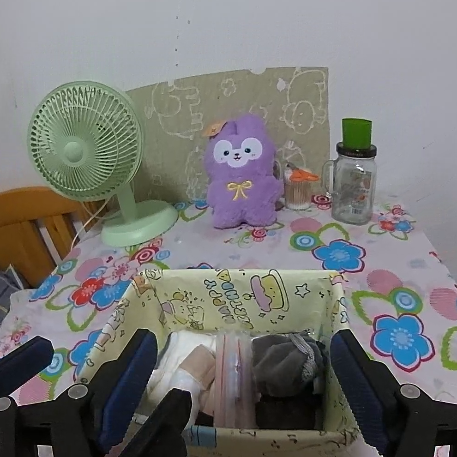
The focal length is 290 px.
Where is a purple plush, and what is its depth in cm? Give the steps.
Pixel: (243, 192)
Edge pixels: (207, 173), (273, 168)
Size in the image = √((273 − 207)² + (173 − 168)²) = 66 px
Actual size ≈ 12.1 cm
Distance = focal length × actual size ÷ size in the image = 290 × 12.1 ÷ 66 = 53.2 cm
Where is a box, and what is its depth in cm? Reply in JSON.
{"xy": [161, 302], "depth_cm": 28.8}
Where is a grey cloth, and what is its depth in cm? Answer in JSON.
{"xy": [287, 363], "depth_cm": 19.9}
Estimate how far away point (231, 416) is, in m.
0.200
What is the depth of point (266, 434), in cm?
13.6
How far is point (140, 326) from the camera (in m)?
0.255
